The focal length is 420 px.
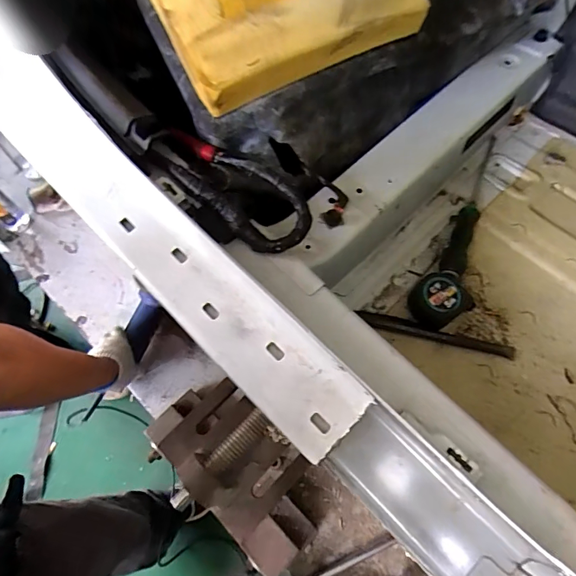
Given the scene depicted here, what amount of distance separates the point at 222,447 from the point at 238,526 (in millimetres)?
111

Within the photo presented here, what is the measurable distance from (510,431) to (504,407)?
28mm

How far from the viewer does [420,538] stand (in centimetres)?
35.9

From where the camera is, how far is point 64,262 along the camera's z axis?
3.214 ft

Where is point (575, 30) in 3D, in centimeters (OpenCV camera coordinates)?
(41.2, -36.8, 60.3)

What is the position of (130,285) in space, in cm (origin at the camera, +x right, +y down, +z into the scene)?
(-35.9, -0.7, 96.0)

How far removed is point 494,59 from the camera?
634mm

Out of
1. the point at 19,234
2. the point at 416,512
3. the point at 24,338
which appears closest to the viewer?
the point at 416,512

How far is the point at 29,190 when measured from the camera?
40.32 inches

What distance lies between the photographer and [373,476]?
0.382 m

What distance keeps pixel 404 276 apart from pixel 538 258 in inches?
7.10

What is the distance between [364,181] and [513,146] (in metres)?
0.291

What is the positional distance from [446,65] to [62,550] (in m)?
0.828

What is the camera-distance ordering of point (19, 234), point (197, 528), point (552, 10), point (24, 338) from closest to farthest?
point (24, 338) < point (552, 10) < point (19, 234) < point (197, 528)

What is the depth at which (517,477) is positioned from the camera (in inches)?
14.22

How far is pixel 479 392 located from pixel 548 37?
0.541m

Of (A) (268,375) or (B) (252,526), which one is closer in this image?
(A) (268,375)

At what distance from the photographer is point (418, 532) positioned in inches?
14.18

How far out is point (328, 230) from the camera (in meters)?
0.509

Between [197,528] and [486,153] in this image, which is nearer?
[486,153]

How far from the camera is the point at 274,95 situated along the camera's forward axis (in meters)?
0.482

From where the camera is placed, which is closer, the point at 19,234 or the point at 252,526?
the point at 252,526

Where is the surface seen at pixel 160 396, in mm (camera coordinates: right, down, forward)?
(-256, 218, 848)
